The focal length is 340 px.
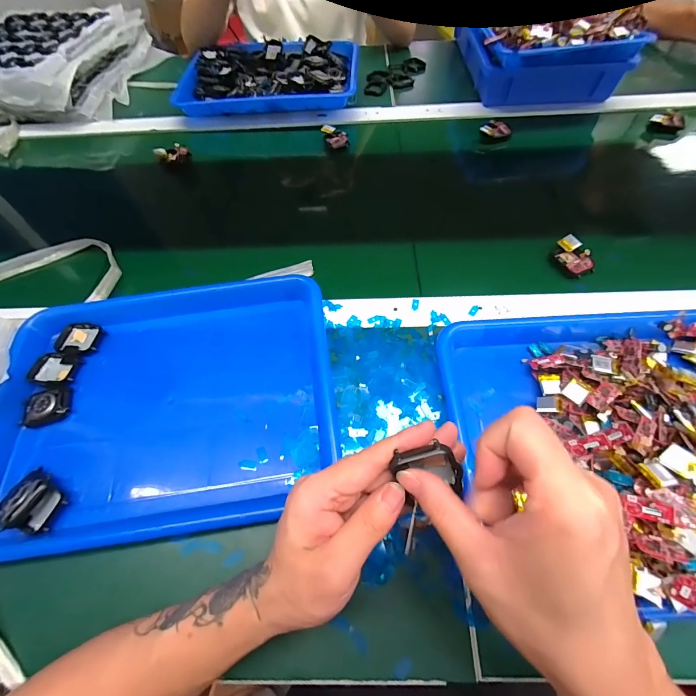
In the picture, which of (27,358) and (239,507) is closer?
(239,507)

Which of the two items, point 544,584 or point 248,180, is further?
point 248,180

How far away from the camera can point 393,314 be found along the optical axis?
393mm

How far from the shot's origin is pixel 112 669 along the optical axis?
20.4 cm

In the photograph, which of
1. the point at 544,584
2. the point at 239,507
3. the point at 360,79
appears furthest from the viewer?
the point at 360,79

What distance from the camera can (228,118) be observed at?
1.978 ft

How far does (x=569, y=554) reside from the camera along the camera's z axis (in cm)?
13.7

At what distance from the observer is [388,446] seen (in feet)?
0.64

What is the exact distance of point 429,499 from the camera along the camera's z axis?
183 mm

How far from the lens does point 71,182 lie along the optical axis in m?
0.92

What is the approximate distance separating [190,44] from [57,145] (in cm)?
34.5

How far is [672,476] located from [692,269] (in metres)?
1.08

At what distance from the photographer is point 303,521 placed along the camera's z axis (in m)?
0.19

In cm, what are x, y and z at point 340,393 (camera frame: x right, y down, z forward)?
(-0.8, 4.7, 34.9)

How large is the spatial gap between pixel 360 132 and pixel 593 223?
0.83 m

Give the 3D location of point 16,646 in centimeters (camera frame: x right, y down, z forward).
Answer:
(-26.1, 23.5, 26.6)

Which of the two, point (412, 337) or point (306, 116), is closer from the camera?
point (412, 337)

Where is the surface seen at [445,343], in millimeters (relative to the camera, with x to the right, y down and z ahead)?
(99, -4, 343)

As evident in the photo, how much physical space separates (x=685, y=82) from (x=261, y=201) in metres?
0.94

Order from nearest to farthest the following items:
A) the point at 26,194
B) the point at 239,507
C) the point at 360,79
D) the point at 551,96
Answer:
the point at 239,507 → the point at 551,96 → the point at 360,79 → the point at 26,194

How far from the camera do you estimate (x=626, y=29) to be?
0.50 m

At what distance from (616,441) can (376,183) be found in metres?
0.84

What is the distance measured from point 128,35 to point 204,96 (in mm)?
273
